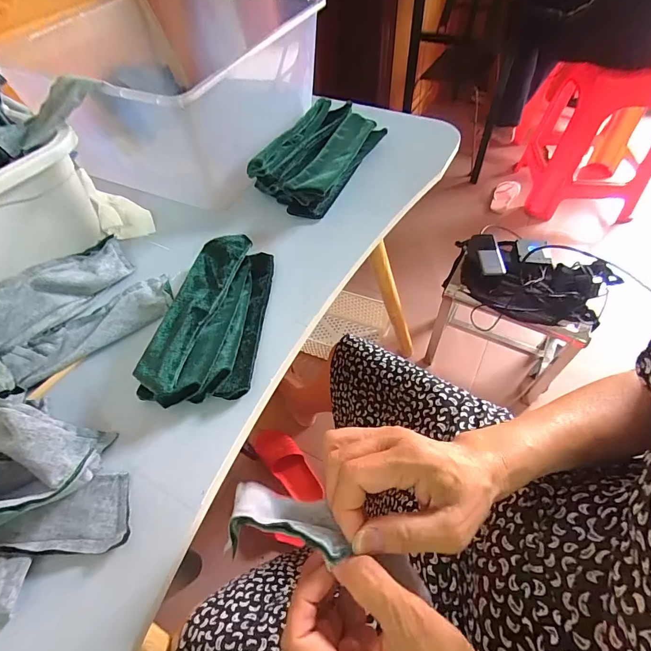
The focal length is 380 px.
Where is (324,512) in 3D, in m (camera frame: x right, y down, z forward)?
(0.000, 0.124, 0.245)

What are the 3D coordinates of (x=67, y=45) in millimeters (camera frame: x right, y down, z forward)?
(-335, -362, 499)

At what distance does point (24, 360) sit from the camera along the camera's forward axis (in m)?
0.320

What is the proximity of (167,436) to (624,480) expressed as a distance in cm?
38.3

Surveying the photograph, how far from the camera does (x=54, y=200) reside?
0.370 meters

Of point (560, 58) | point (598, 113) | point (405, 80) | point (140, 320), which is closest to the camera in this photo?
point (140, 320)

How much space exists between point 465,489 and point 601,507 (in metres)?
0.141

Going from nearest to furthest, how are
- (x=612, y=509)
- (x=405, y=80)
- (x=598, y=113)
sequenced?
(x=612, y=509) < (x=598, y=113) < (x=405, y=80)

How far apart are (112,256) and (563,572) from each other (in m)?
0.498

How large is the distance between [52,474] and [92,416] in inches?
2.27

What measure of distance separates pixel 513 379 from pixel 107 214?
3.484 feet

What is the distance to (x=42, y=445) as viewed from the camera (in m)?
0.262

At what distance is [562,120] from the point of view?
4.875ft

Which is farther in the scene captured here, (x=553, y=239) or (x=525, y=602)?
(x=553, y=239)

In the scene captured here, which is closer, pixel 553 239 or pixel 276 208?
pixel 276 208

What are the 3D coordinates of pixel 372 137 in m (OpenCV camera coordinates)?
(0.064, -0.255, 0.521)

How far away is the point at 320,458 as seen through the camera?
3.074 ft

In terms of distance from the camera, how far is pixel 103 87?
1.210ft

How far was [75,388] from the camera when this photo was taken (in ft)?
1.046

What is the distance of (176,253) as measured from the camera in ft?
1.416

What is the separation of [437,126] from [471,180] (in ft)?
3.920

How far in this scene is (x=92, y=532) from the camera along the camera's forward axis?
9.76 inches

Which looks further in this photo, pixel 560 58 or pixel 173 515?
pixel 560 58
